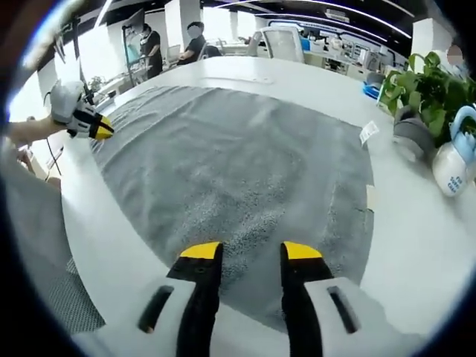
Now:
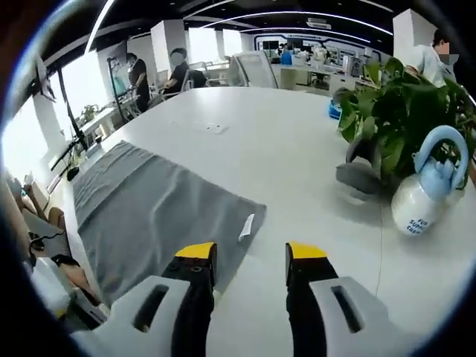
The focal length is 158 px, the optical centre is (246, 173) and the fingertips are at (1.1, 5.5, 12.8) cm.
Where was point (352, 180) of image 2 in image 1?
[414, 134]
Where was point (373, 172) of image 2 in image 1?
[428, 130]
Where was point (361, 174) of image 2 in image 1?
[420, 129]
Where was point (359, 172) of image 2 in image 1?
[419, 128]
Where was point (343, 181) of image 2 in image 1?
[405, 136]
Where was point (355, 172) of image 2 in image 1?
[417, 128]
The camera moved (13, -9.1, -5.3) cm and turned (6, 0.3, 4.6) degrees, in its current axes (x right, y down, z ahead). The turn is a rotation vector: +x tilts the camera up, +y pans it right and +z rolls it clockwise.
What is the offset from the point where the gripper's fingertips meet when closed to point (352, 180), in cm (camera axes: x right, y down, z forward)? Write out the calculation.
Match in image 1: (414, 134)
Lens distortion: too large to triangulate
Depth by eye ≈ 21.8 cm
Right of the camera ≈ 17.7 cm
Down from the camera ≈ 1.1 cm
From the fingertips = (right, down, depth) - fingertips = (17.7, 1.1, 21.8) - (1.1, 5.5, 12.8) = (16.6, -4.4, 9.0) cm
If I closed now, would that point be between the fingertips? no
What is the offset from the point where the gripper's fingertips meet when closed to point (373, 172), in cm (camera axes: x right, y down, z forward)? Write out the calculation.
Match in image 1: (428, 130)
Lens distortion: too large to triangulate
Depth by eye ≈ 18.9 cm
Right of the camera ≈ 20.2 cm
Down from the camera ≈ -0.2 cm
From the fingertips = (right, down, depth) - fingertips = (20.2, -0.2, 18.9) - (1.1, 5.5, 12.8) = (19.1, -5.7, 6.1) cm
If I closed now, would that point be between the fingertips? no
